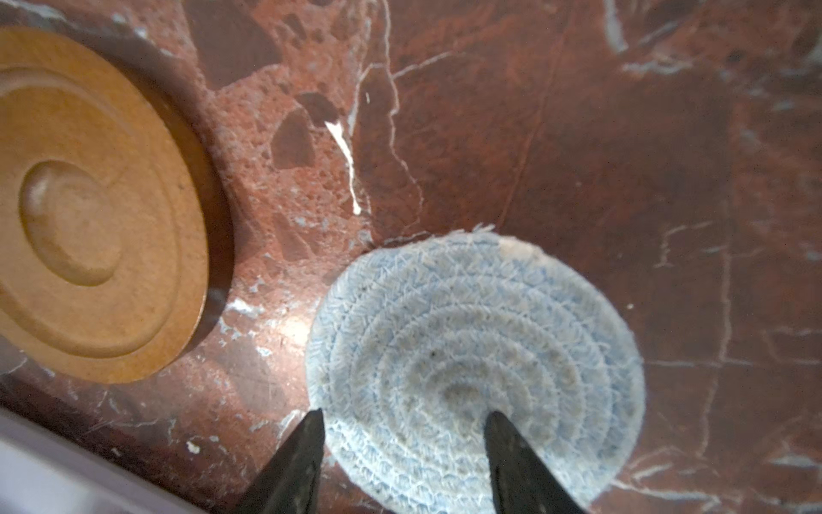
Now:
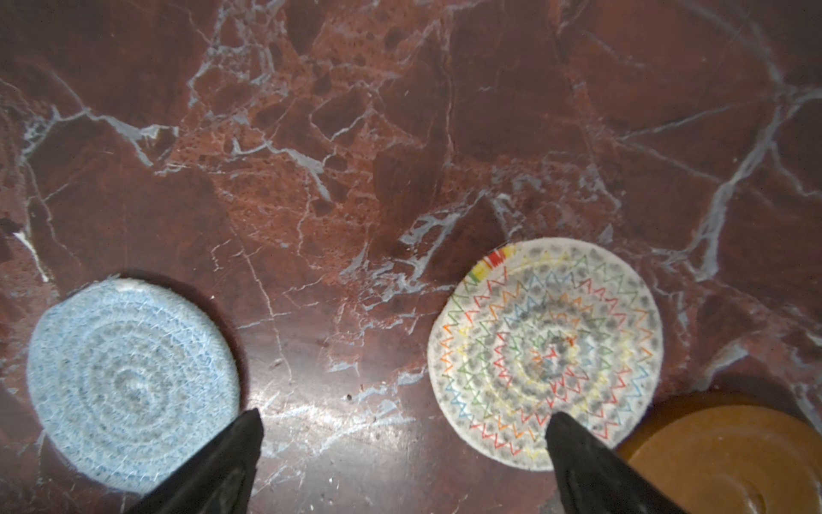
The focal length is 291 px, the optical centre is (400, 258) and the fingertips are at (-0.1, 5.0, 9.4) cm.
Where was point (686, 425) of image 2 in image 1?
out of view
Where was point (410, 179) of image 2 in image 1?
out of view
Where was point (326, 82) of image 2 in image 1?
out of view
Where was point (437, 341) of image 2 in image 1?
out of view
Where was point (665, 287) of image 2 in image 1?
out of view
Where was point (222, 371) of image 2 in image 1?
[633, 419]
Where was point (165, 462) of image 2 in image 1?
[477, 503]
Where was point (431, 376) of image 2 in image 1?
out of view
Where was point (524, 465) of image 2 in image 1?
out of view
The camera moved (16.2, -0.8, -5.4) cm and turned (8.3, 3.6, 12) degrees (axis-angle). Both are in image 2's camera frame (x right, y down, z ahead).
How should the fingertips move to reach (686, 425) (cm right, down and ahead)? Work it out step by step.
Match in image 1: out of view, so can't triangulate
Estimated depth ≈ 13.3 cm
Right of the camera ≈ 13.2 cm
Down from the camera ≈ 7.2 cm
Offset = (right, down, depth) − fingertips = (13.2, 7.2, 13.3) − (-0.1, 5.0, 9.4) = (13.3, 2.2, 3.9) cm
Between the fingers? no
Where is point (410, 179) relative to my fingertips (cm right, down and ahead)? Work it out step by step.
Match in image 1: out of view, so can't triangulate
Estimated depth ≈ 13.6 cm
Right of the camera ≈ 0.5 cm
Down from the camera ≈ -3.5 cm
Offset = (right, down, depth) − fingertips = (0.5, -3.5, 13.6) − (-0.1, 5.0, 9.4) = (0.6, -8.5, 4.2) cm
Between the fingers? no
